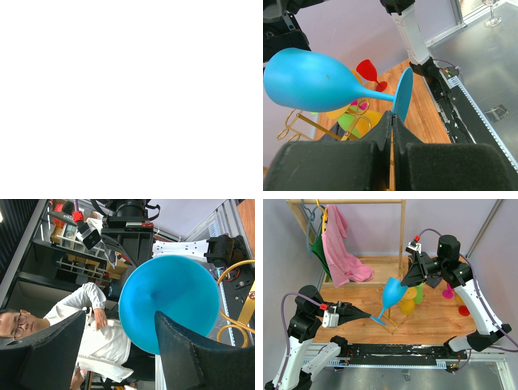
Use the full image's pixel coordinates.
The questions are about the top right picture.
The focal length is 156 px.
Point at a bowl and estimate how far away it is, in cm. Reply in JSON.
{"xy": [310, 82], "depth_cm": 16.7}
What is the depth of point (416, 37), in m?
0.496
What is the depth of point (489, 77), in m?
0.563
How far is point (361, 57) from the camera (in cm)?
89.2
